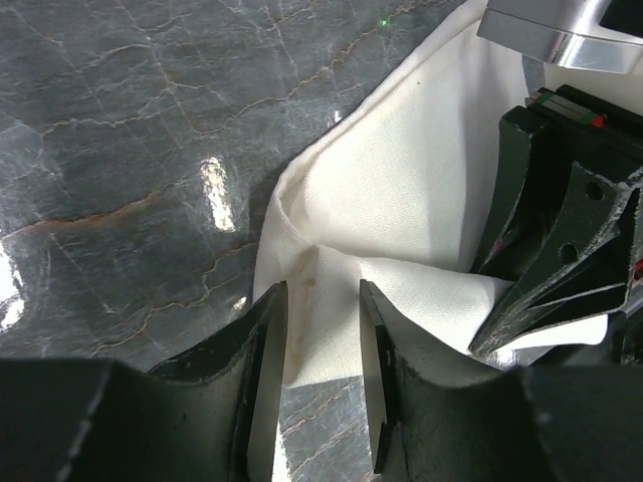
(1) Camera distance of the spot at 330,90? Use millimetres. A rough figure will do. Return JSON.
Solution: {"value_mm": 163}
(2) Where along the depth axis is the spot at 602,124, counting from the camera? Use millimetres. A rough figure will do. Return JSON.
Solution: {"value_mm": 153}
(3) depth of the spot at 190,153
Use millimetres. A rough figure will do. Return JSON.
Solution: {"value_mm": 137}
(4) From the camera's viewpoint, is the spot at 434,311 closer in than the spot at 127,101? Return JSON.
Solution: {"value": false}
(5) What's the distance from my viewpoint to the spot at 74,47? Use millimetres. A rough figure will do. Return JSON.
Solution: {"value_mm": 113}
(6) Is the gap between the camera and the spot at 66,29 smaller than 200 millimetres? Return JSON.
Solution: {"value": true}
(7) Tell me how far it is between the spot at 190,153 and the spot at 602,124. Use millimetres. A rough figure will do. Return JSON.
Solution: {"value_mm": 157}
